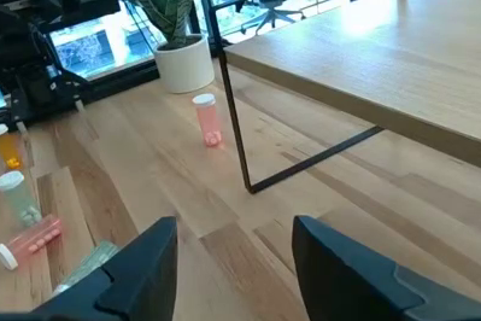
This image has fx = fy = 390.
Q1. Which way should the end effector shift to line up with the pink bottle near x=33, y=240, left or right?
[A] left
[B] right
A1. A

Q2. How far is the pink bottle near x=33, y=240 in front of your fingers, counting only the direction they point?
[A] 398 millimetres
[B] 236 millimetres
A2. B

